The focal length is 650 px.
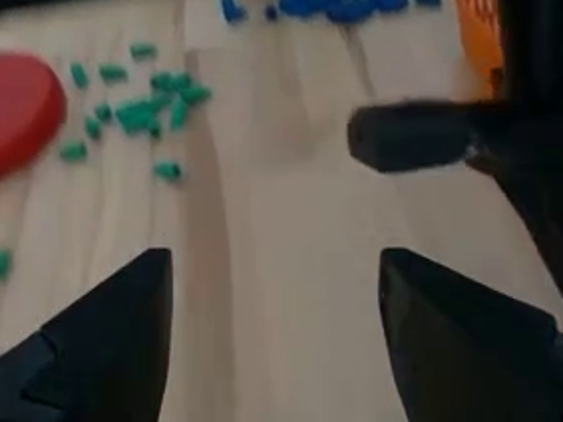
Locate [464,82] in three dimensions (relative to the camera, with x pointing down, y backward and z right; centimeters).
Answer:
(-9.6, -48.6, 13.5)

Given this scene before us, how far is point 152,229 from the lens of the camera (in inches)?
16.63

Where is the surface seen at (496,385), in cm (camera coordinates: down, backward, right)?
(1.9, -7.4, 2.3)

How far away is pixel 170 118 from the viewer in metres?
0.491

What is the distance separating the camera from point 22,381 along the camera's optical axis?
61 mm

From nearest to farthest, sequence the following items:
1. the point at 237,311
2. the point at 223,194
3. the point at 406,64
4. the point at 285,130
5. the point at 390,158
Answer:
the point at 390,158
the point at 237,311
the point at 223,194
the point at 285,130
the point at 406,64

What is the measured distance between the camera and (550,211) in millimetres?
257

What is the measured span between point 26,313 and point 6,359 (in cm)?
35.1

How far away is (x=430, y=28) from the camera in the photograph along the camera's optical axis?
0.532m

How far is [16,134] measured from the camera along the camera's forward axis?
0.464 m

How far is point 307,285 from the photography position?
0.385m

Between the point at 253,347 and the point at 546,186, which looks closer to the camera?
the point at 546,186

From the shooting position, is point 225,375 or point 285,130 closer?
point 225,375

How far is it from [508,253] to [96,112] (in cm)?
32.0

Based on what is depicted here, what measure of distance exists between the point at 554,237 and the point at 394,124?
8.5cm

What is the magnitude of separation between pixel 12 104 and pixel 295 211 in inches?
9.45

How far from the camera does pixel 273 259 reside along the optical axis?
399 millimetres

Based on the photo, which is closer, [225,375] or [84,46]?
[225,375]

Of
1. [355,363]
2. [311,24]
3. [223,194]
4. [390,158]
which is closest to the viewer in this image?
[390,158]

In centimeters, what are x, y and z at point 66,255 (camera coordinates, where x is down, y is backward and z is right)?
(2.9, -41.5, -14.1)

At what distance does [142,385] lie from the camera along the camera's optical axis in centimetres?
8.1

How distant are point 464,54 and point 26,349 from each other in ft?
1.587

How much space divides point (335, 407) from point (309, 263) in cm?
9.0
